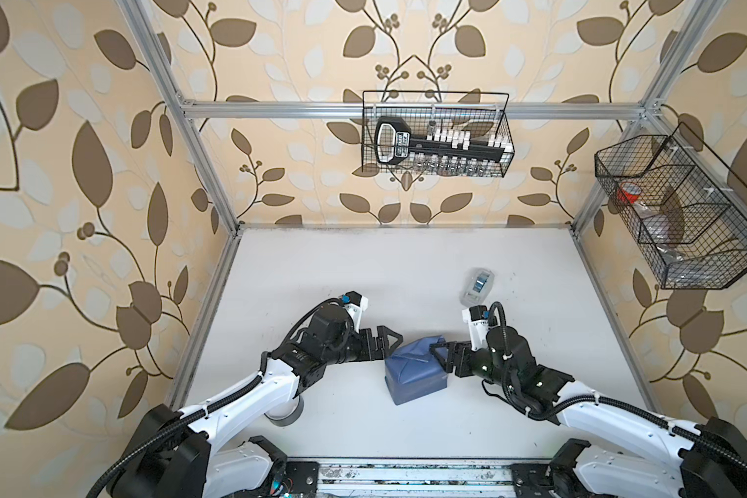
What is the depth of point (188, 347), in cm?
100.9
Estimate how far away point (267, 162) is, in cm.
107.9
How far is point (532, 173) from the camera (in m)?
1.100
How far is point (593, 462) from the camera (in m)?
0.615
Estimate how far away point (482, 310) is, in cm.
75.0
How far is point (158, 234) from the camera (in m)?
0.884
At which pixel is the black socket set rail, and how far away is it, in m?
(439, 148), 0.855 m
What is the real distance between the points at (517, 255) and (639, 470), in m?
0.733
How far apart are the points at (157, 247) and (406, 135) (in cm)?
65.4
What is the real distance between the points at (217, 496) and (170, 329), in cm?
52.4
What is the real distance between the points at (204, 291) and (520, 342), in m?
0.934
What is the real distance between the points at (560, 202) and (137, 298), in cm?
122.1
